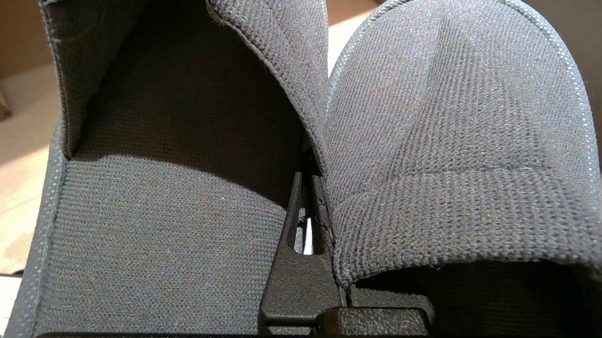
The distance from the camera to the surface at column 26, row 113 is 768 mm.
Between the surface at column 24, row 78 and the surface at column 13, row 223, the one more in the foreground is the surface at column 13, row 223.
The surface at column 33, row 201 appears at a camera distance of 677 mm.
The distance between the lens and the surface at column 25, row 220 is 658 mm.
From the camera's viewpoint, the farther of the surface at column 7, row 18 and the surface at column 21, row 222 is the surface at column 7, row 18.
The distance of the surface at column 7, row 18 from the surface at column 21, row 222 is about 647 mm.
